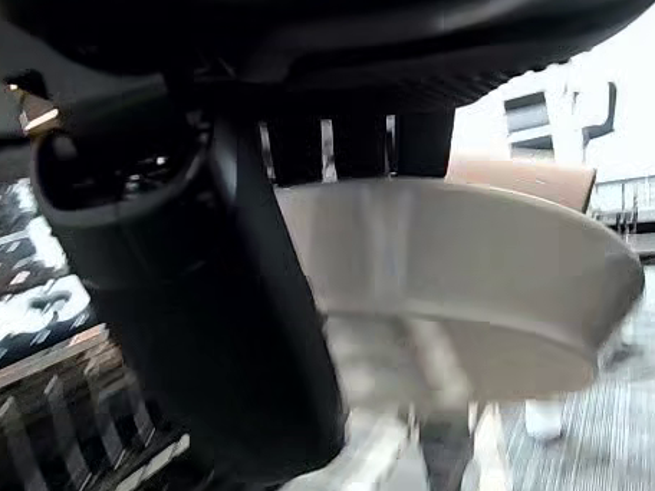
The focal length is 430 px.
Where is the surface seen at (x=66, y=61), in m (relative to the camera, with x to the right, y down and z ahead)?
(-0.033, -0.023, 0.052)

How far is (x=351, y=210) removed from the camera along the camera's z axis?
115mm

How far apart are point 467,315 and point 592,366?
0.057 meters

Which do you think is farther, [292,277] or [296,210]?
[296,210]

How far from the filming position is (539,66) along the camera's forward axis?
60 millimetres

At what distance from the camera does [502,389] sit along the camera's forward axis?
144mm

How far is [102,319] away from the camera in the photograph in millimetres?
65

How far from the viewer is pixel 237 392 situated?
75 mm

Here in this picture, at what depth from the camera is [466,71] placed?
6.1 cm

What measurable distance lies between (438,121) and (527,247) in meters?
0.040

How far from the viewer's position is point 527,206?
0.108 m

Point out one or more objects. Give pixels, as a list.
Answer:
- pale shallow dish (463,279)

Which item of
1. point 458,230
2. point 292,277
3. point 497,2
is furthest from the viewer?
point 458,230

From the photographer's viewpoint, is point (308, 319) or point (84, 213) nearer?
point (84, 213)

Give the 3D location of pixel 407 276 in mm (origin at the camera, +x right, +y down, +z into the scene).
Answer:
(20, 8, 111)

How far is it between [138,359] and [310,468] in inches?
1.65

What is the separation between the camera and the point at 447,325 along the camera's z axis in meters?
0.113

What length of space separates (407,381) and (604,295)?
6.3 centimetres
